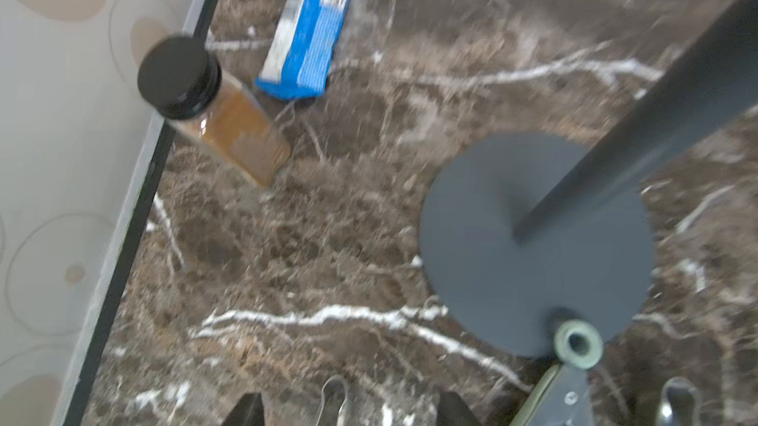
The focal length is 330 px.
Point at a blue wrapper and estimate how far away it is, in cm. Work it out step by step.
Position in the image: (295, 71)
Endpoints: (280, 18), (337, 38)
Size in the image = √((337 - 280)² + (38 - 18)²) = 60 px
Physical size ≈ 5.4 cm
Distance = focal length × physical size / size in the image = 330 × 5.4 / 60 = 29.7 cm
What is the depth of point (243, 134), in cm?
21.1
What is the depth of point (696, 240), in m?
0.202
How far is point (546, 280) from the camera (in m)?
0.208
